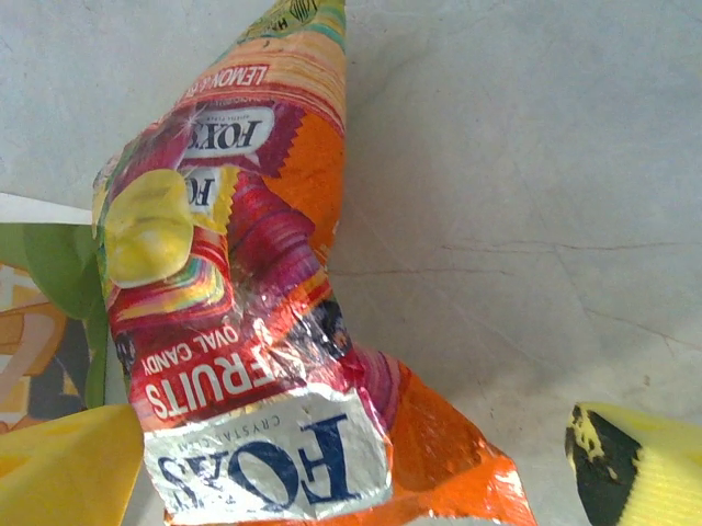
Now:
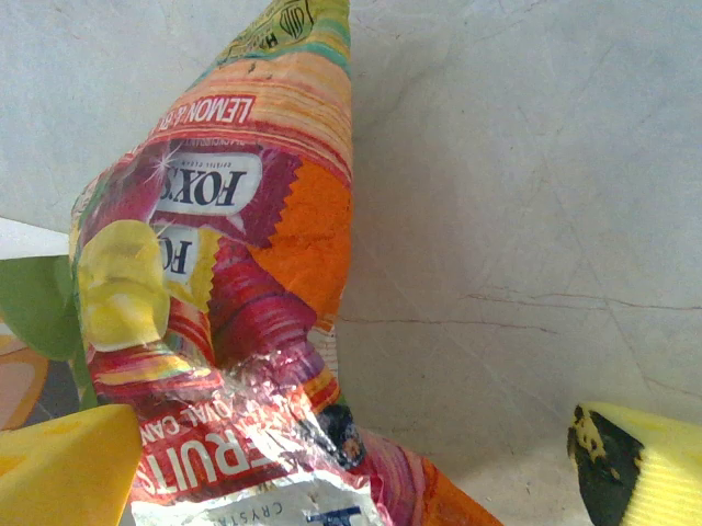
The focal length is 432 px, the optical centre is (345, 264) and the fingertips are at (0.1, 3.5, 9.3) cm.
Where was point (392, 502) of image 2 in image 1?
[372, 386]
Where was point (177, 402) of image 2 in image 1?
[190, 331]
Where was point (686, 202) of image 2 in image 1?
[614, 160]
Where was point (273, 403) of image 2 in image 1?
[277, 307]
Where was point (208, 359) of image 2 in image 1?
[224, 276]
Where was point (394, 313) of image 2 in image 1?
[379, 266]
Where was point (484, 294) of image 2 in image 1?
[454, 244]
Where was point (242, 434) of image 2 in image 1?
[247, 356]
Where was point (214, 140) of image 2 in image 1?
[235, 99]
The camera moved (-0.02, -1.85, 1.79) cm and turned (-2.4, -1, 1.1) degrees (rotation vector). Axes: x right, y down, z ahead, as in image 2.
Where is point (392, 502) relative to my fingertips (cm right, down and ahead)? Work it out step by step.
In image 1: (372, 386)
Lens distortion: small
With the camera's turn undone = (372, 386) rotated by (2.4, 1, -1.1) degrees = (381, 366)
Shift in y = 366 - 502 = -136 px
Pixels from centre = 366 - 264 = 102 px
Depth = (focal length * move down - pixels from centre * move ahead) / shift = (432 * (-1.85) - 102 * 1.79) / (-136) = (-799.2 - 182.58) / (-136) = -981.78 / (-136) = 7.2 cm
Right of the camera = (x - centre x) * depth / focal length = (392 - 345) * 7.2 / 432 = 0.8 cm
Down from the camera = (y - centre y) * depth / focal length = (502 - 264) * 7.2 / 432 = 4.0 cm
Offset = (right, down, depth) - fingertips = (0.8, 4.0, 7.2) - (0.1, 3.5, 9.3) = (0.7, 0.5, -2.1) cm
Between the fingers? yes
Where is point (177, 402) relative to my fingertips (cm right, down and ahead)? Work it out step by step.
In image 1: (190, 331)
Lens distortion: small
With the camera's turn undone = (190, 331) rotated by (2.4, 1, -1.1) degrees = (200, 315)
Shift in y = 315 - 402 = -87 px
Pixels from centre = 315 - 264 = 51 px
Depth = (focal length * move down - pixels from centre * move ahead) / shift = (432 * (-1.85) - 51 * 1.79) / (-87) = (-799.2 - 91.29) / (-87) = -890.49 / (-87) = 10.2 cm
Right of the camera = (x - centre x) * depth / focal length = (177 - 345) * 10.2 / 432 = -4.0 cm
Down from the camera = (y - centre y) * depth / focal length = (402 - 264) * 10.2 / 432 = 3.3 cm
Offset = (right, down, depth) - fingertips = (-4.0, 3.3, 10.2) - (0.1, 3.5, 9.3) = (-4.1, -0.2, 0.9) cm
Between the fingers? maybe
